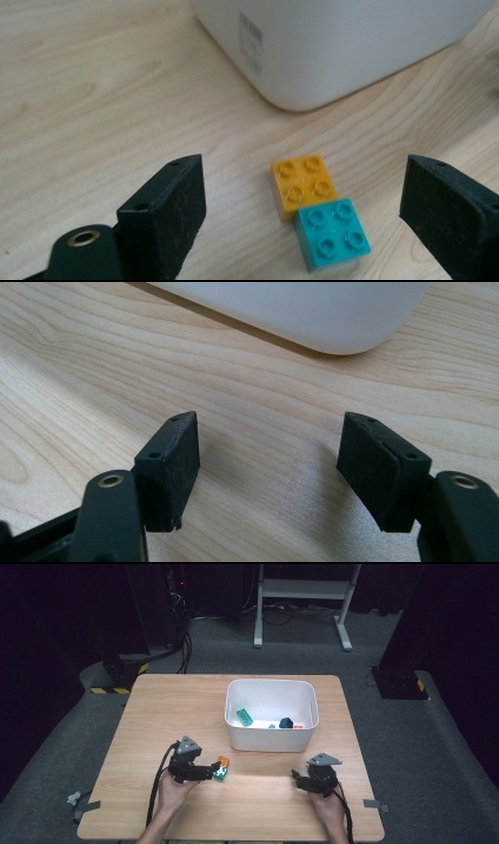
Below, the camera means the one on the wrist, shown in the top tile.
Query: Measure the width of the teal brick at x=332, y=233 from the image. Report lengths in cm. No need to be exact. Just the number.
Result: 3
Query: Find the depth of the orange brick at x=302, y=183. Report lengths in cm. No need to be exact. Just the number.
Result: 16
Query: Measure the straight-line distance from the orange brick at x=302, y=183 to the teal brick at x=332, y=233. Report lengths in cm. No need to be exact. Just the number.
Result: 3
